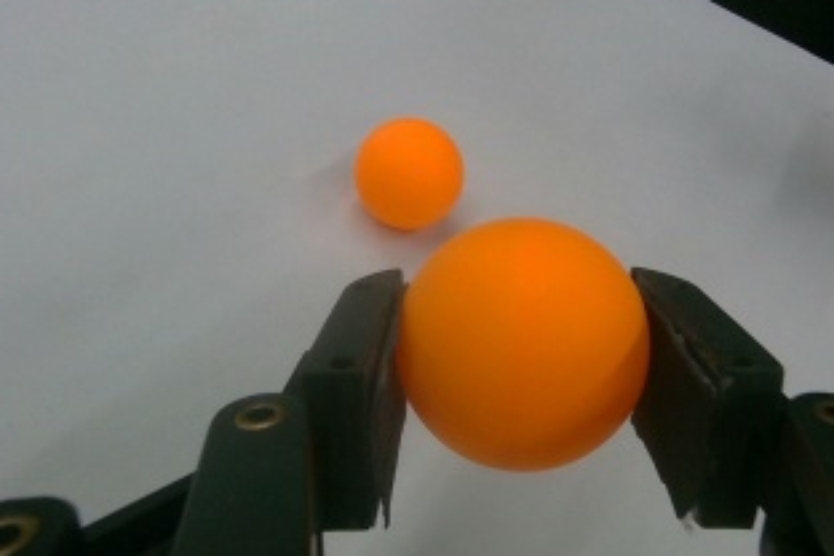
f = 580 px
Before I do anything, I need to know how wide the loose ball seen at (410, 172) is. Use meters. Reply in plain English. It's about 0.038 m across.
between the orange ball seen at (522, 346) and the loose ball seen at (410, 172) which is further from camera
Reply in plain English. That's the loose ball.
